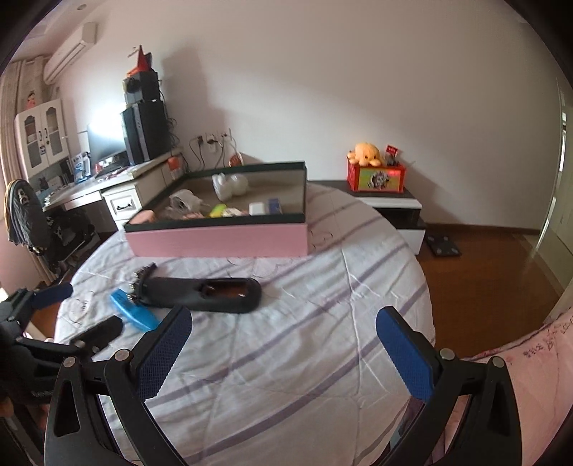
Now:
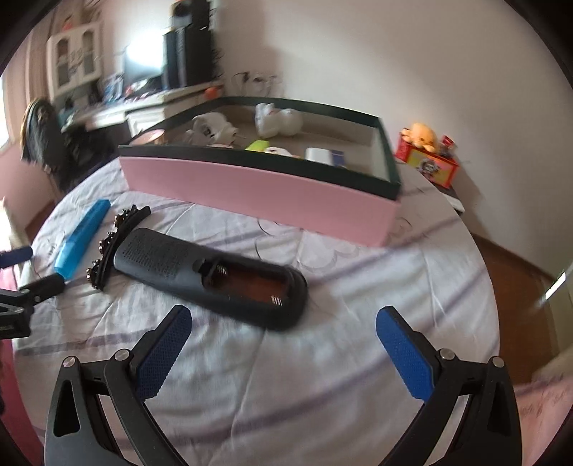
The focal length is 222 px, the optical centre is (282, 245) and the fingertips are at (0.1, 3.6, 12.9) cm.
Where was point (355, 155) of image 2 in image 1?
[288, 197]
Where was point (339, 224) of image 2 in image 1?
[275, 248]
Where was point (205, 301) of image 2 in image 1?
[204, 305]
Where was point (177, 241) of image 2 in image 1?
[180, 279]
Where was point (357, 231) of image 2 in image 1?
[289, 249]
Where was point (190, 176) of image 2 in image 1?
[177, 240]
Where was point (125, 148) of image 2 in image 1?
[128, 227]
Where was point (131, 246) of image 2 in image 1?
[152, 288]
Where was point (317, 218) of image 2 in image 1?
[263, 248]
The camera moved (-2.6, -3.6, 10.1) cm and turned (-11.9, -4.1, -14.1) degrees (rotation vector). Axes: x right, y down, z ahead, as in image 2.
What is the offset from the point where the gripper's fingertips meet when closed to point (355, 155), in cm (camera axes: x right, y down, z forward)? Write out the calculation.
Match in image 1: (288, 197)
Lens distortion: too large to triangulate
Depth ≈ 28.5 cm
Right of the camera ≈ 10.5 cm
Down from the camera ≈ -12.8 cm
From the fingertips = (right, down, depth) − fingertips = (10.5, -12.8, 28.5) − (0.1, 3.6, 12.9) = (10.4, -16.4, 15.6) cm
If I closed now, would that point be between the fingertips? no
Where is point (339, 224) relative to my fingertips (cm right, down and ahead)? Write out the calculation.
Match in image 1: (275, 248)
Lens distortion: small
With the camera's turn undone = (275, 248) rotated by (11.9, 4.1, 14.1) degrees = (296, 202)
Shift in x = 296 − 339 = -43 px
Pixels from centre = 296 − 282 = 14 px
Depth = (focal length × move right − pixels from centre × move ahead) / shift = (222 × (-2.6) − 14 × 10.1) / (-43) = (-577.2 − 141.4) / (-43) = -718.6 / (-43) = 16.7 cm
Right of the camera ≈ 4.5 cm
Down from the camera ≈ -1.6 cm
From the fingertips = (right, down, depth) − fingertips = (4.5, -1.6, 16.7) − (0.1, 3.6, 12.9) = (4.4, -5.2, 3.8) cm
If I closed now, would that point be between the fingertips? no
